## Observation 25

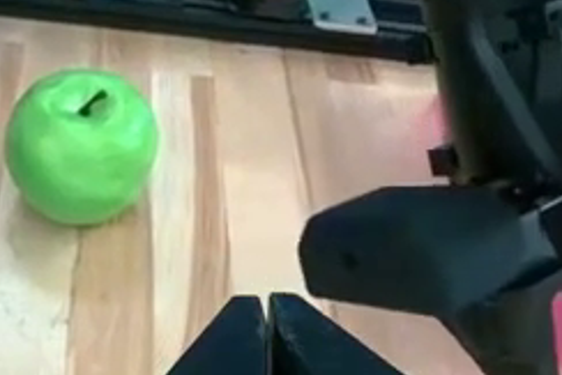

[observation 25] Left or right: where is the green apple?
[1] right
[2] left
2
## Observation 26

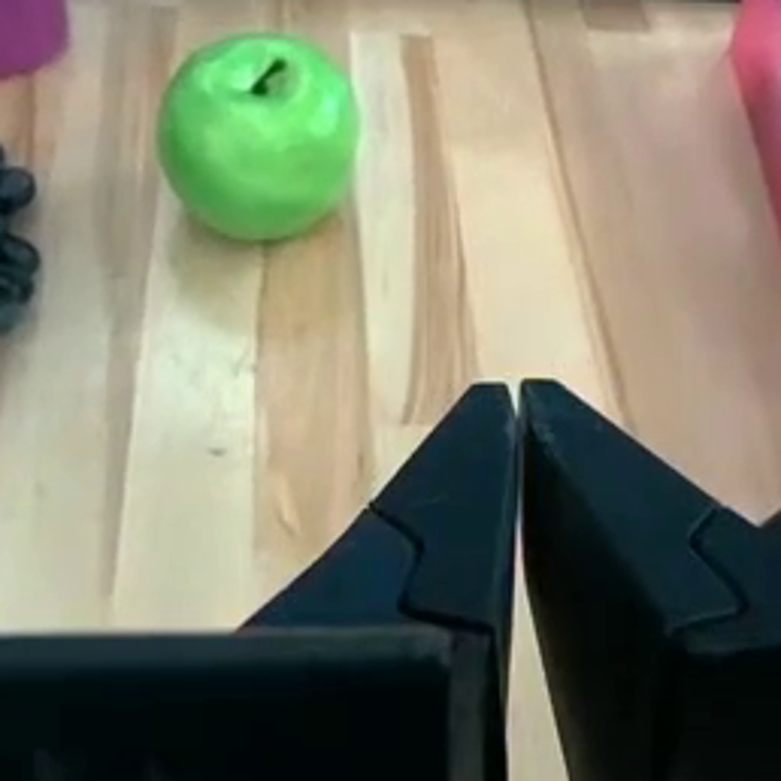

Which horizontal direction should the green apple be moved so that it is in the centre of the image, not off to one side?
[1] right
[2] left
1
